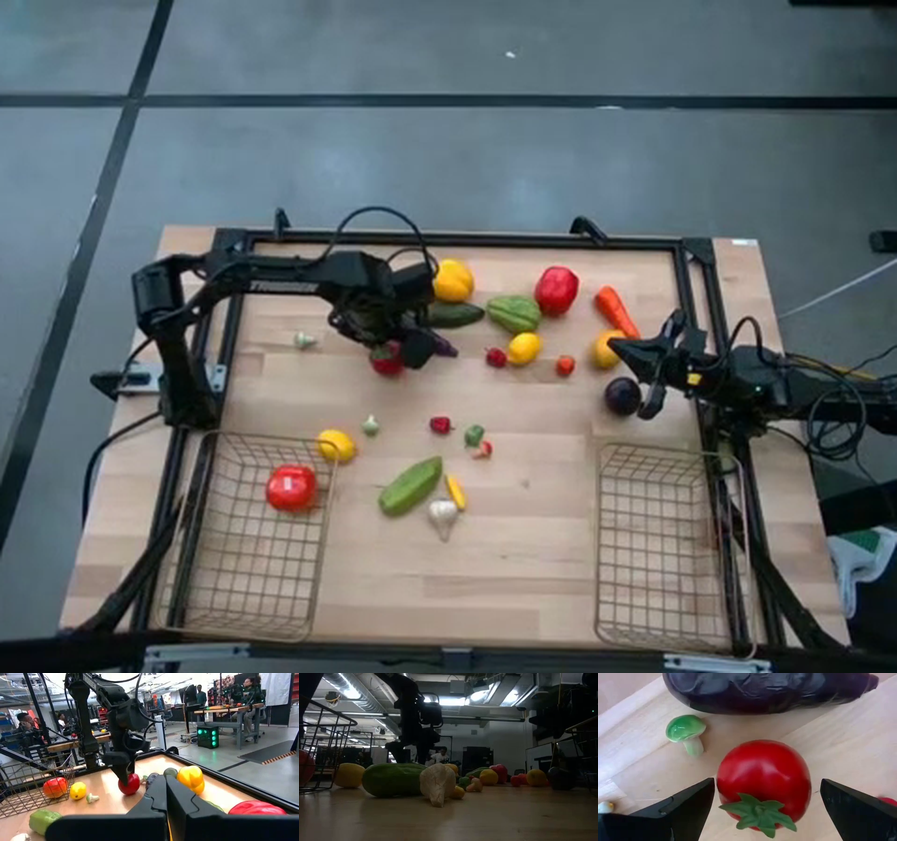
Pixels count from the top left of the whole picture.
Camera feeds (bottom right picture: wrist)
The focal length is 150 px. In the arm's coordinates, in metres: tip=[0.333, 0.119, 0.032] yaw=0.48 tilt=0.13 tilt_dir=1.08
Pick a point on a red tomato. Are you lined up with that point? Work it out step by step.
Red tomato: pixel (761, 782)
Going straight down, the gripper lands at: (762, 784)
Offset right in the image ≈ -0.003 m
Offset up in the image ≈ 0.006 m
Image right, in the arm's axes = (cos(yaw), sin(yaw)) = (cos(0.48), sin(0.48)) = (0.887, 0.462)
Image up, in the arm's axes = (-sin(yaw), cos(yaw)) = (-0.462, 0.887)
Move = offset right × image right + offset up × image up = -0.003 × (0.887, 0.462) + 0.006 × (-0.462, 0.887) = (-0.005, 0.004) m
New position = tip + move = (0.333, 0.119) + (-0.005, 0.004) = (0.328, 0.123) m
Distance to move = √((-0.005)² + 0.004²) = 0.006 m
Lined up (within 0.02 m)? 0.006 < 0.02, so yes
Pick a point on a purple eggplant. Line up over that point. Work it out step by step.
Purple eggplant: pixel (766, 691)
Going straight down, the gripper lands at: (762, 784)
Offset right in the image ≈ 0.002 m
Offset up in the image ≈ 0.063 m
Image right, in the arm's axes = (cos(yaw), sin(yaw)) = (cos(0.48), sin(0.48)) = (0.887, 0.462)
Image up, in the arm's axes = (-sin(yaw), cos(yaw)) = (-0.462, 0.887)
Move = offset right × image right + offset up × image up = 0.002 × (0.887, 0.462) + 0.063 × (-0.462, 0.887) = (-0.027, 0.057) m
New position = tip + move = (0.333, 0.119) + (-0.027, 0.057) = (0.306, 0.176) m
Distance to move = √((-0.027)² + 0.057²) = 0.063 m
Already lined up (within 0.02 m)? 0.063 ≥ 0.02, so no
